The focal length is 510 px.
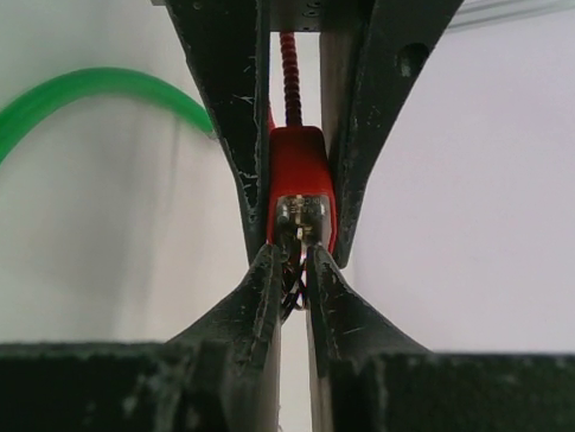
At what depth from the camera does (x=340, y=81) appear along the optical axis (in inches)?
4.99

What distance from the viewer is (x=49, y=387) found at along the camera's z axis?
33 millimetres

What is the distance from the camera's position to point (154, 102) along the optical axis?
0.955ft

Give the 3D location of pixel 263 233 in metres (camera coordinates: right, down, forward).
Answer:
(-0.007, 0.005, 0.154)

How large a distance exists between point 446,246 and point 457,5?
0.69 meters

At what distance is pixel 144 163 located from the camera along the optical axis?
274 mm

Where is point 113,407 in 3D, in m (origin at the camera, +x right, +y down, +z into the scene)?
(-0.011, 0.012, 0.033)

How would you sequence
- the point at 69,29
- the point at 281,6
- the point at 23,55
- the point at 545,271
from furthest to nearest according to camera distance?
the point at 545,271 → the point at 69,29 → the point at 23,55 → the point at 281,6

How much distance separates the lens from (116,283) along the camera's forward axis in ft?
0.79

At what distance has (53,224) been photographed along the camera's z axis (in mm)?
207

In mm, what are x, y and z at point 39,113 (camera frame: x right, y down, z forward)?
(-95, -39, 195)

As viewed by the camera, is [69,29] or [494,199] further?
[494,199]

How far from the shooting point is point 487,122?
0.79 metres

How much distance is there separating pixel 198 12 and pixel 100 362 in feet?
0.27

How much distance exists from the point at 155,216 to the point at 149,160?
31mm

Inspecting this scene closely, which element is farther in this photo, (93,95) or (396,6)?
(93,95)

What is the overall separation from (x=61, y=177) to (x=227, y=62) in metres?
0.13

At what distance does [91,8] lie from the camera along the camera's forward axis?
0.25 m

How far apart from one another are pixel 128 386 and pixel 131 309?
229mm

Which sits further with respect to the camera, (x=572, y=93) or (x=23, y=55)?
(x=572, y=93)

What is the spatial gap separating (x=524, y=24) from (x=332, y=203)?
2.768 feet

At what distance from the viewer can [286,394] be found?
7.3cm

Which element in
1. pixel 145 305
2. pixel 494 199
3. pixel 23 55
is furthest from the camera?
pixel 494 199
